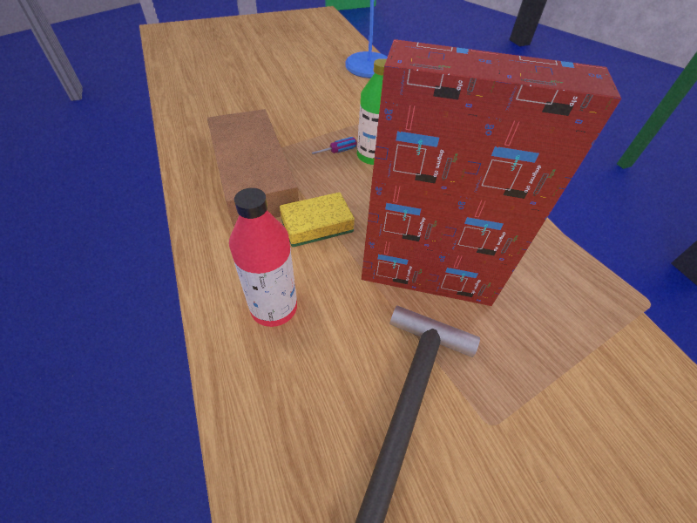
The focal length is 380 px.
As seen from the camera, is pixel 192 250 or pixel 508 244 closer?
pixel 508 244

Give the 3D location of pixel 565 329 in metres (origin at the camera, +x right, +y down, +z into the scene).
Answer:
(0.291, 0.092, 0.505)

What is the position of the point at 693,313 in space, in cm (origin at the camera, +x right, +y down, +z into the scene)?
(123.7, 18.6, 134.6)

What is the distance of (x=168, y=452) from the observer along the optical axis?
1.002 m

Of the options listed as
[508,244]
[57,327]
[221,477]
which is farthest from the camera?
[57,327]

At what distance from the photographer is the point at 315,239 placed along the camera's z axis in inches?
22.93

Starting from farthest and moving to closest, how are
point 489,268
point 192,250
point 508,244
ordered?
point 192,250, point 489,268, point 508,244

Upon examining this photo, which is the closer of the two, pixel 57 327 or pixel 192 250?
pixel 192 250

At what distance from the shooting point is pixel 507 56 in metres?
0.329

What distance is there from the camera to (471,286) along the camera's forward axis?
50.0 cm

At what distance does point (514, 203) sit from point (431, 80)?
0.154m

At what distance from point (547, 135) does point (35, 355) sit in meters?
1.464

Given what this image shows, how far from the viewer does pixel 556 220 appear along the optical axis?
5.314ft

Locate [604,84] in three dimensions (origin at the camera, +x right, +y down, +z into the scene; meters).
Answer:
(0.206, -0.143, 0.302)

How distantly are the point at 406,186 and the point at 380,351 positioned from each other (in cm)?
20.9

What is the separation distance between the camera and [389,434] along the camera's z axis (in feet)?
1.293

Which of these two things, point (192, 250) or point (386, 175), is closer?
point (386, 175)

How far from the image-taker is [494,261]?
45.4 centimetres

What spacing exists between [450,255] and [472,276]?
48 mm

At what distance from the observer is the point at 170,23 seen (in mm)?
1098

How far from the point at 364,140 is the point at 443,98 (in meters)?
0.376

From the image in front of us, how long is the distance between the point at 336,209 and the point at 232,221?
0.166 metres

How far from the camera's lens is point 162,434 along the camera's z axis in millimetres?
1030
